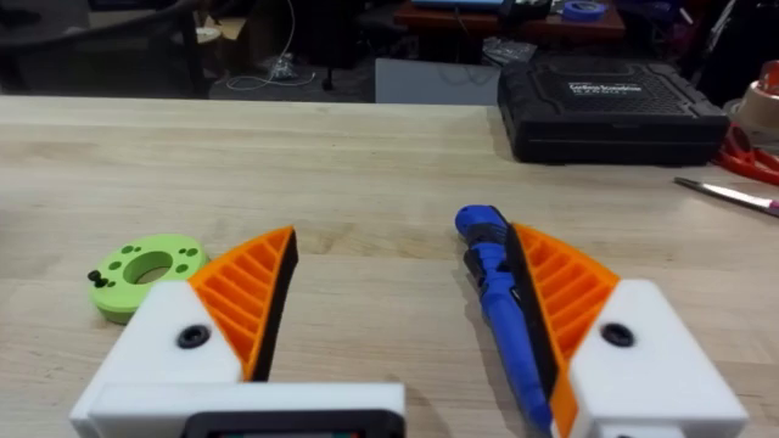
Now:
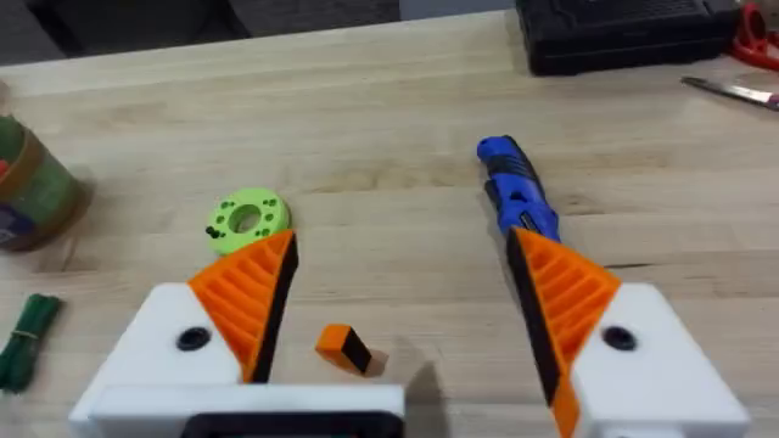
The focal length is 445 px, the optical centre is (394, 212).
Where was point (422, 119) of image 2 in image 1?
[393, 188]
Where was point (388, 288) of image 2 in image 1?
[325, 377]
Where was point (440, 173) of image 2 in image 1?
[408, 243]
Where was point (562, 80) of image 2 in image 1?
[548, 169]
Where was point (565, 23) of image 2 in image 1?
[552, 108]
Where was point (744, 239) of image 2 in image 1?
out of view
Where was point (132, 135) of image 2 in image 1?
[43, 170]
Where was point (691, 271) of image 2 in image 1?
[731, 387]
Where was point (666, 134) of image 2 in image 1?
[667, 228]
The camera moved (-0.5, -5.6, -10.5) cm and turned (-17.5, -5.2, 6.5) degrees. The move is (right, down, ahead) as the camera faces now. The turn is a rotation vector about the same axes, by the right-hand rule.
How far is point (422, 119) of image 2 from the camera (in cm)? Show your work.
In image 1: (393, 188)
Lens distortion: small
With the camera's turn undone = (393, 188) rotated by (17.5, 5.2, -6.5) degrees = (424, 43)
Parallax in y = 43 − 119 = -76 px
Pixels from centre = 43 − 212 = -169 px
Depth = (focal length × move down − pixels from centre × move ahead) / parallax = (445 × (-5.6) − (-169) × (-10.5)) / (-76) = (-2492 − 1774.5) / (-76) = -4266.5 / (-76) = 56.1 cm
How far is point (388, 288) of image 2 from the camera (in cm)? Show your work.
In image 1: (325, 377)
Lens distortion: small
With the camera's turn undone = (325, 377) rotated by (17.5, 5.2, -6.5) degrees = (379, 238)
Parallax in y = 238 − 288 = -50 px
Pixels from centre = 238 − 212 = 26 px
Depth = (focal length × move down − pixels from centre × move ahead) / parallax = (445 × (-5.6) − 26 × (-10.5)) / (-50) = (-2492 − (-273)) / (-50) = -2219 / (-50) = 44.4 cm
